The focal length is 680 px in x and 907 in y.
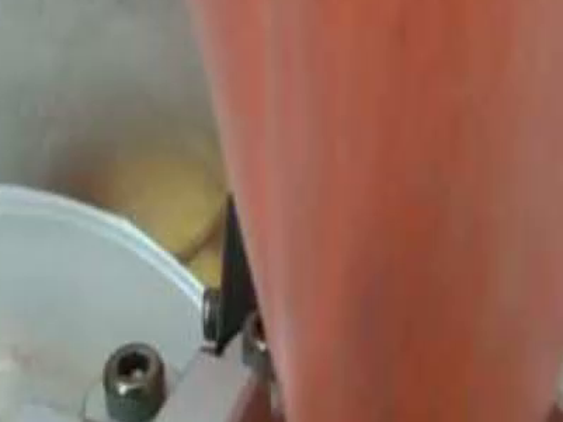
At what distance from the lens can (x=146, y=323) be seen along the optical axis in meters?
0.308

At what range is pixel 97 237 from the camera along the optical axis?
28.0 cm

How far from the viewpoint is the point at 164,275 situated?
0.959ft

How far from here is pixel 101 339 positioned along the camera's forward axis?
0.319 m

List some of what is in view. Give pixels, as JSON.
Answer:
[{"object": "orange cup wall", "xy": [440, 132]}]

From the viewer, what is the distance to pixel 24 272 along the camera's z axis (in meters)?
0.285

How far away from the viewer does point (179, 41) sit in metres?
0.279

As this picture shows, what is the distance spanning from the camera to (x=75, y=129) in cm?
29.4
